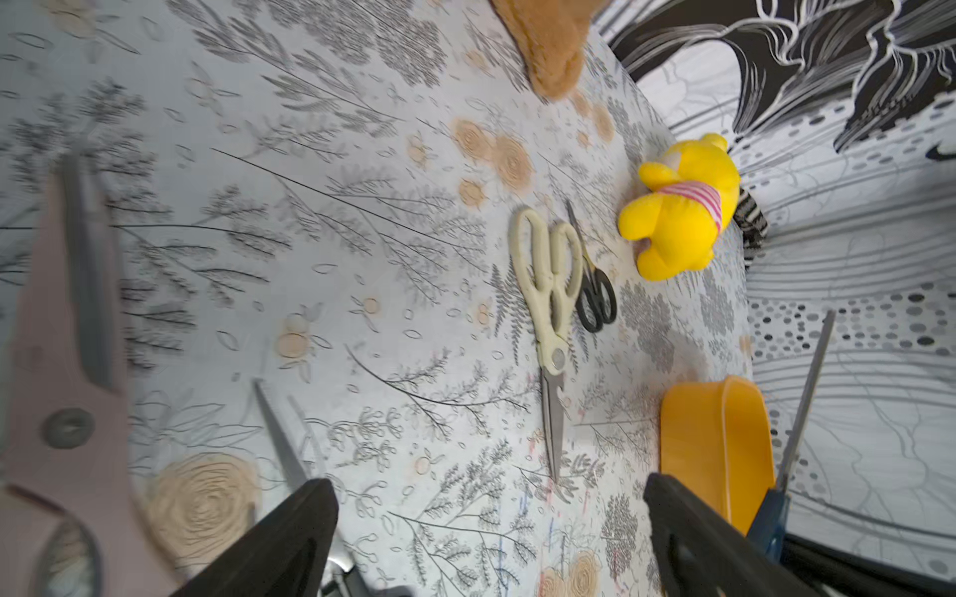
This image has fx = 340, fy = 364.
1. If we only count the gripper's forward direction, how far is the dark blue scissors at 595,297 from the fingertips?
21.8 cm more.
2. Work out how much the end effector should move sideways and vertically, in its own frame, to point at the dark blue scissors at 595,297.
Shift 10.4 cm to the right and 5.1 cm down.
